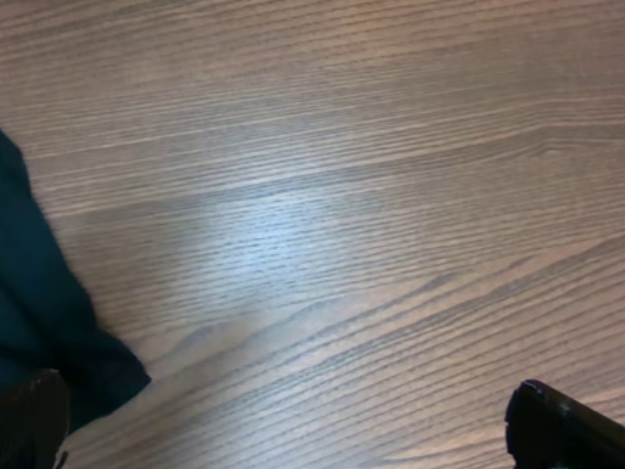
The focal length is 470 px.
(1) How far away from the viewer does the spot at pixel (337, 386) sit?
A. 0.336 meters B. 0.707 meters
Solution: A
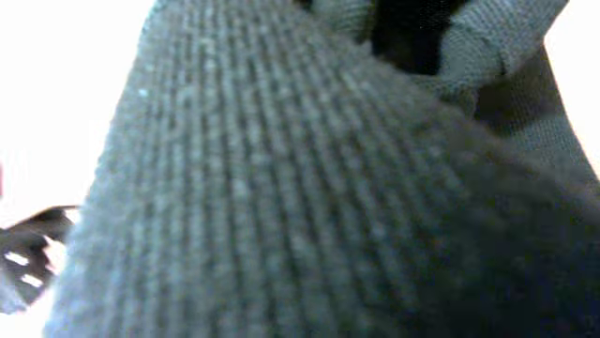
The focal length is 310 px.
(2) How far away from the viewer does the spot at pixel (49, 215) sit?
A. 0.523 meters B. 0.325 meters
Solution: B
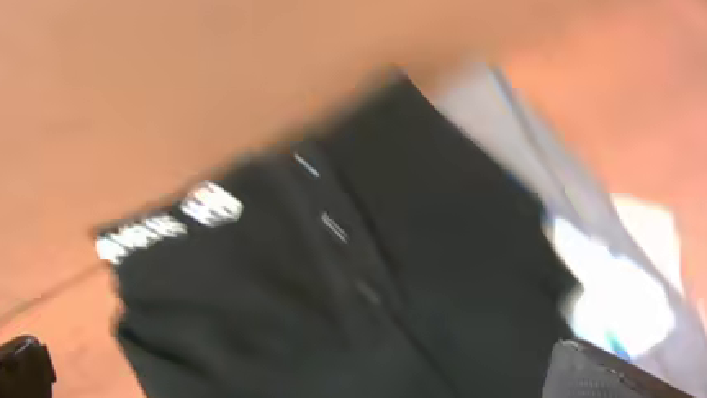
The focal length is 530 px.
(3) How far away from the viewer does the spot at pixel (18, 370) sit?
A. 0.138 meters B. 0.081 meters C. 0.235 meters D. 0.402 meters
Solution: B
